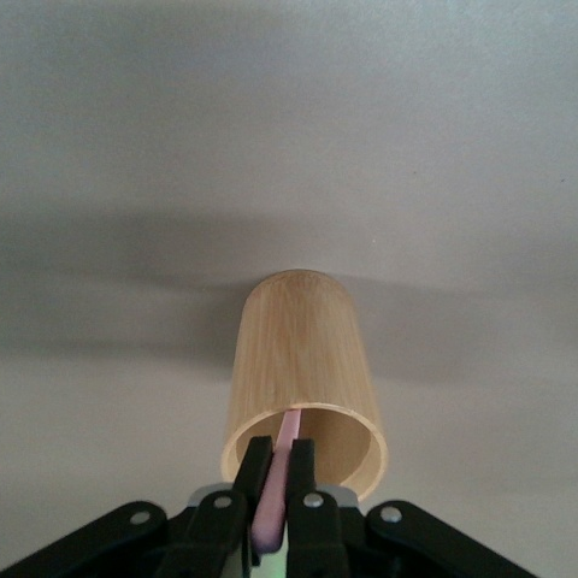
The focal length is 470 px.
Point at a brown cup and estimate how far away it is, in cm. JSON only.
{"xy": [299, 360], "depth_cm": 22.5}
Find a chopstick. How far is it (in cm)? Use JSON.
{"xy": [272, 494], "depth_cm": 13.1}
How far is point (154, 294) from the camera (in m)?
0.312
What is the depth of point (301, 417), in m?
0.287
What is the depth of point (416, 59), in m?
0.236
